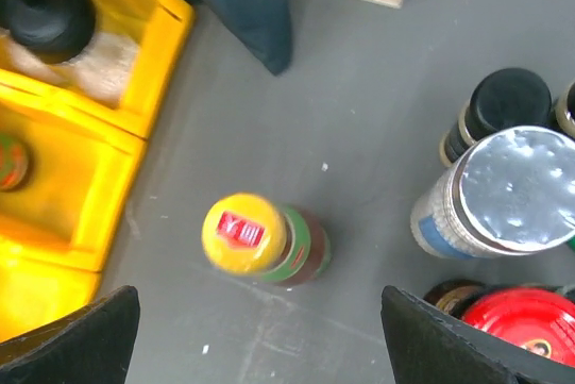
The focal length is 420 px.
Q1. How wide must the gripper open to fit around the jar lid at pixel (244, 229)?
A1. around 3.4 cm

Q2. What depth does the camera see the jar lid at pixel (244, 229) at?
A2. around 16.4 cm

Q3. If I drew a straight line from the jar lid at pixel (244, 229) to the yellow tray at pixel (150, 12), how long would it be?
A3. around 29.2 cm

